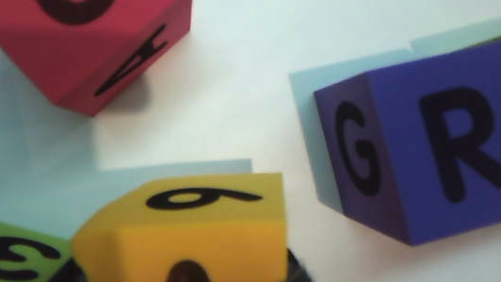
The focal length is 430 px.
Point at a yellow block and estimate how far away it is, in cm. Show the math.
Pixel: (188, 246)
Edges: (72, 245), (285, 245)
Size in the image = 285 − 72 = 213 px
True size ≈ 4.4 cm
Distance = focal length × true size ÷ size in the image = 430 × 4.4 ÷ 213 = 8.9 cm
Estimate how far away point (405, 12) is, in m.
0.18
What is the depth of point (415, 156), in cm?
11.9
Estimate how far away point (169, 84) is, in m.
0.17
